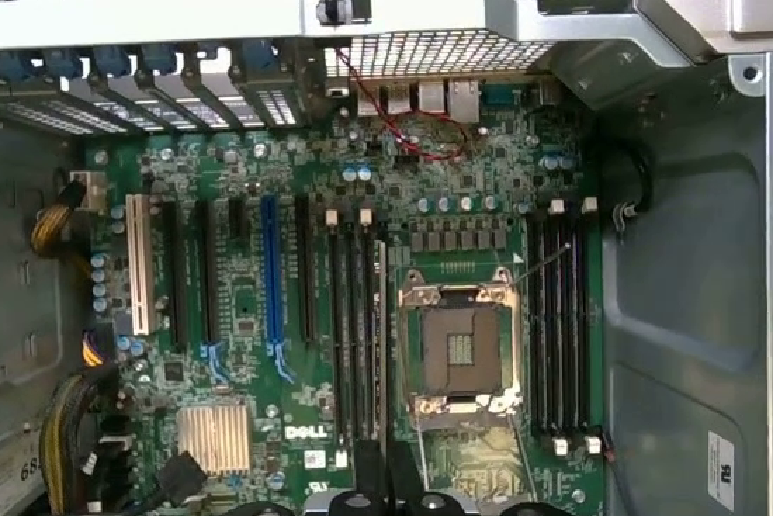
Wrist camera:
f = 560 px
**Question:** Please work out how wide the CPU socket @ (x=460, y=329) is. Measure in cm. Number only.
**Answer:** 7.6

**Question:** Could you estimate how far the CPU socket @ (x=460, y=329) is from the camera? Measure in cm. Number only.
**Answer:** 35.0

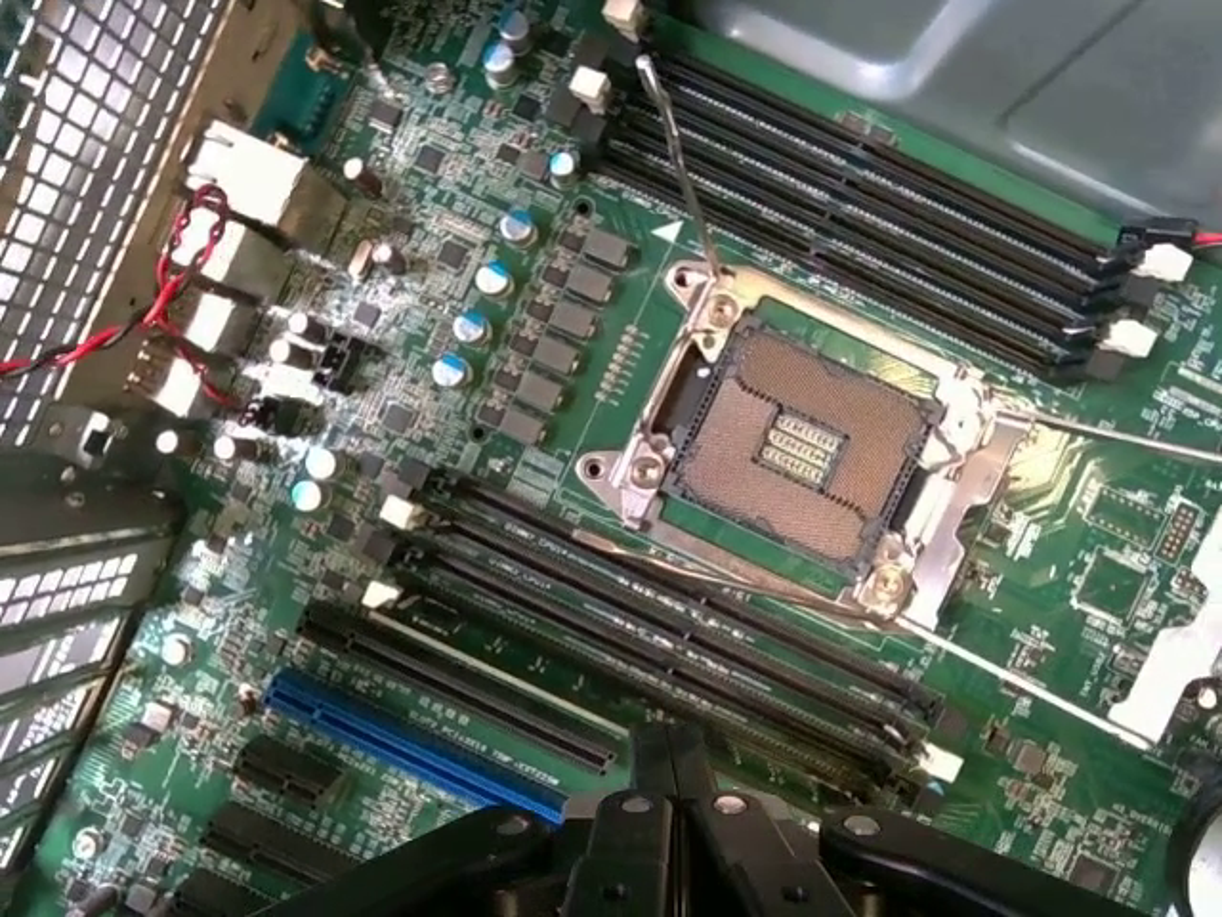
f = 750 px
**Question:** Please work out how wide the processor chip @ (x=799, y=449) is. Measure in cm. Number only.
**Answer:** 5.7

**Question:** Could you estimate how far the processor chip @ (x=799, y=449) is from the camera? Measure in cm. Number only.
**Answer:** 20.1

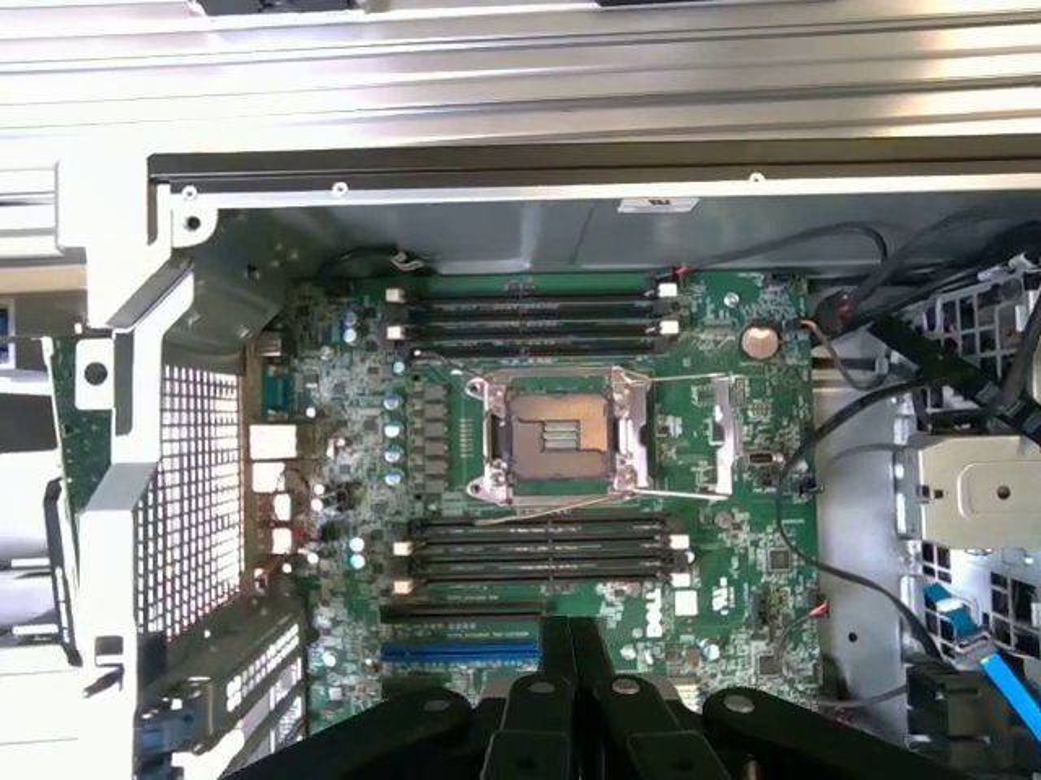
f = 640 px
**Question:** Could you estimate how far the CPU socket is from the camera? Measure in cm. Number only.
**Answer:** 35.7

